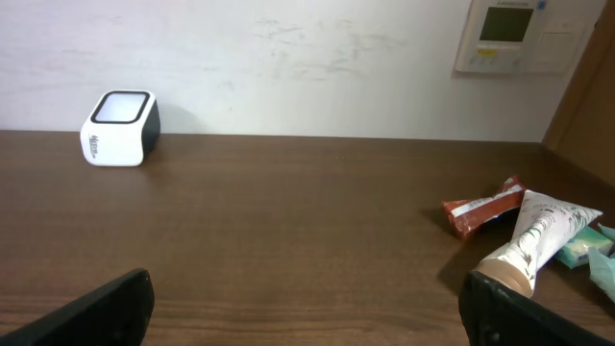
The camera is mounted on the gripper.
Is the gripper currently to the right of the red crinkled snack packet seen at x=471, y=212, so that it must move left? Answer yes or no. No
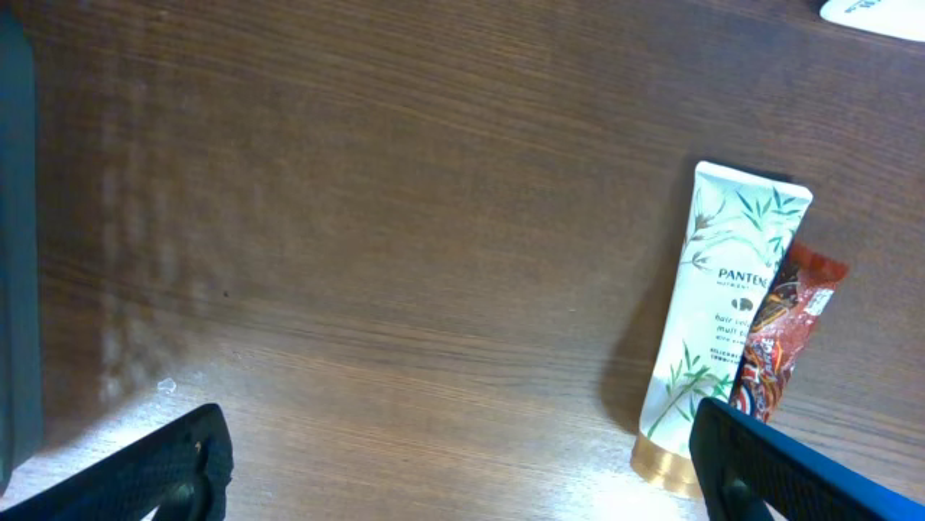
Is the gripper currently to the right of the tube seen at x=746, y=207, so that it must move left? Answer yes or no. No
